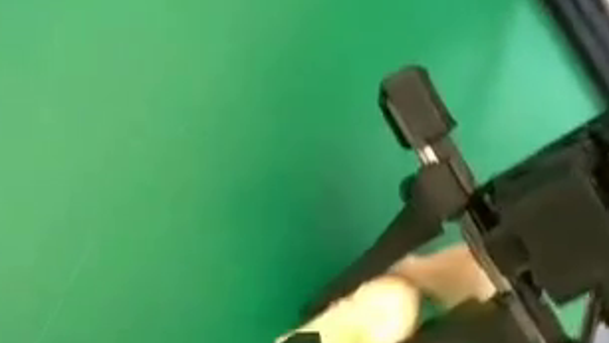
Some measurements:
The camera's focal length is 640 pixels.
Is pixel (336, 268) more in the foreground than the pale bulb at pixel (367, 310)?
No.
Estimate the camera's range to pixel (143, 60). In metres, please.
It's roughly 0.30 metres from the lens.
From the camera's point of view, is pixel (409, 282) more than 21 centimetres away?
Yes.
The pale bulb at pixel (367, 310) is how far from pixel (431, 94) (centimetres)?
Just about 10 centimetres.
